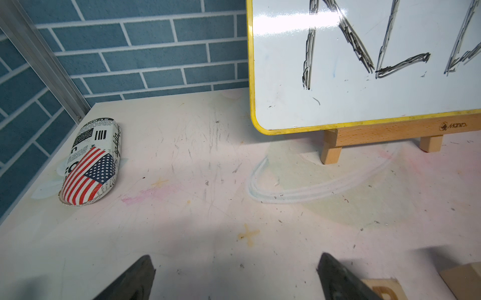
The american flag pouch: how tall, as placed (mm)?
34
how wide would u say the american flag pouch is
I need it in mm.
65
